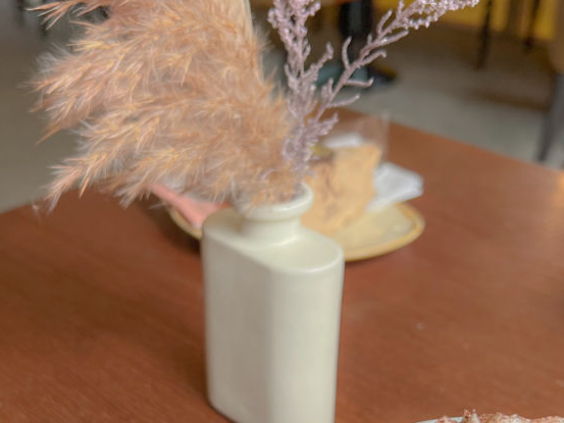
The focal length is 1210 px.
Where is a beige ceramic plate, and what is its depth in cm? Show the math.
Location: (359, 230)
Endpoints: (177, 226), (422, 230)
Apparent size = sqrt((422 - 177)^2 + (230 - 226)^2) = 245 px
Real size: about 14.9 cm
Depth = focal length * real size / apparent size = 1210 * 14.9 / 245 = 73.6 cm
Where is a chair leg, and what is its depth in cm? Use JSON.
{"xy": [557, 112], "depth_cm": 180.9}
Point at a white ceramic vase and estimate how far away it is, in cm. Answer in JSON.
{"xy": [273, 322], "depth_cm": 53.6}
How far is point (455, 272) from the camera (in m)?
0.707
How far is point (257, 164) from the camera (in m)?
0.511
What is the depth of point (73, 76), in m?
0.477
